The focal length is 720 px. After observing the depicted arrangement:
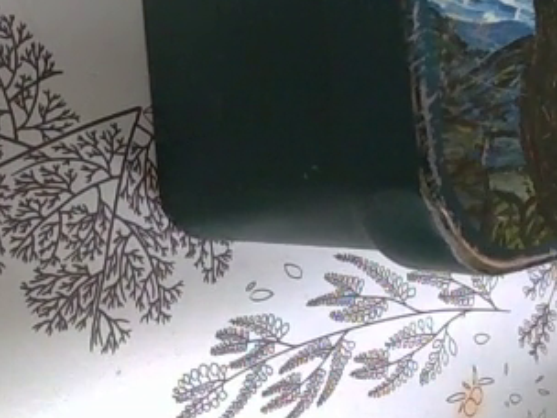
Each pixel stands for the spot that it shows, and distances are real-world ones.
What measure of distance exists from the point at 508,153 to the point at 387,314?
0.097 metres

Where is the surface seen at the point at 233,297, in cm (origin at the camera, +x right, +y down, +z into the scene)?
(-1.0, 1.9, 15.7)

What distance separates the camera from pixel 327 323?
173 millimetres

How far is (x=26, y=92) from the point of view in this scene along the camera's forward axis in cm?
13.0

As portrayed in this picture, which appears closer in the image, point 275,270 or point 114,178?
point 114,178

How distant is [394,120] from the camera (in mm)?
88

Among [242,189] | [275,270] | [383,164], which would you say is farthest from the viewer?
[275,270]

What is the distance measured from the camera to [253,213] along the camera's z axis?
12.3cm

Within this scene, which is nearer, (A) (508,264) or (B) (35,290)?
(A) (508,264)

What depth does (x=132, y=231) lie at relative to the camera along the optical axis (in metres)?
0.143

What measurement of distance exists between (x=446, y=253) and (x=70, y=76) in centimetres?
8.2

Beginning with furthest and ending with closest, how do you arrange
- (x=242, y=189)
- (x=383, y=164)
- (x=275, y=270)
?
(x=275, y=270) → (x=242, y=189) → (x=383, y=164)

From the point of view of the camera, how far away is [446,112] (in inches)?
3.43

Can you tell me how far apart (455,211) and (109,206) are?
0.248ft

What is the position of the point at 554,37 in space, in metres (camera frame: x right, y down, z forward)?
(0.040, -0.025, 0.102)

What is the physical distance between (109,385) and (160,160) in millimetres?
45

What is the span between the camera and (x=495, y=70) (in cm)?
9.3

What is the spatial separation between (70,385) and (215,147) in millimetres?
52

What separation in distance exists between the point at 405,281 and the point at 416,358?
20mm

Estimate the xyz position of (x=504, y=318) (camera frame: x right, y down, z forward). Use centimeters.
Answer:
(6.6, 3.1, 21.4)

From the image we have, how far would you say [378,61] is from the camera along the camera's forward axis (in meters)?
0.088

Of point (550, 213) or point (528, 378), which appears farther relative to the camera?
point (528, 378)

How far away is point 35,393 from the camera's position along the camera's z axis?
13.1 cm
